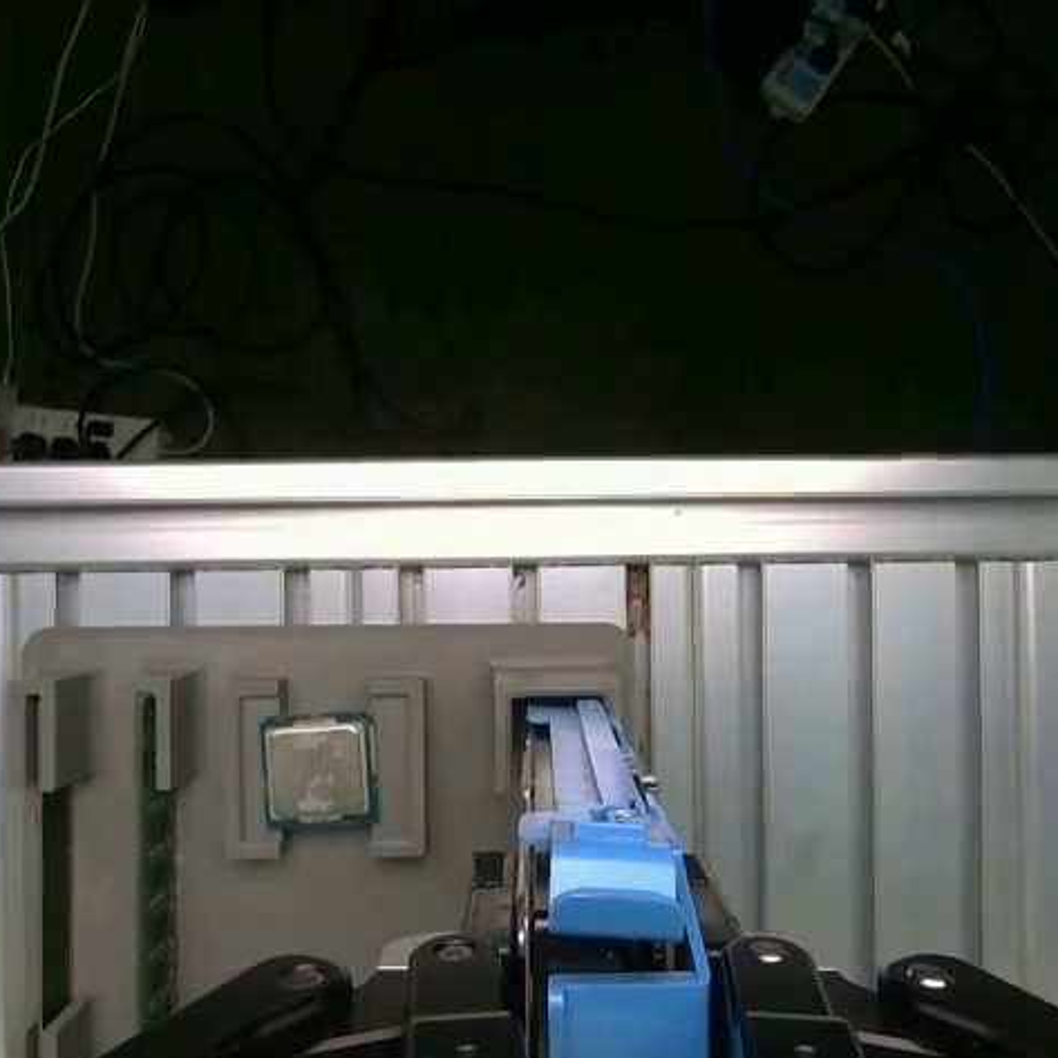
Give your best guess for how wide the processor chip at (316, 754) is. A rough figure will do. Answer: 3 centimeters
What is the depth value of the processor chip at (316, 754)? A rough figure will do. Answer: 29 centimeters
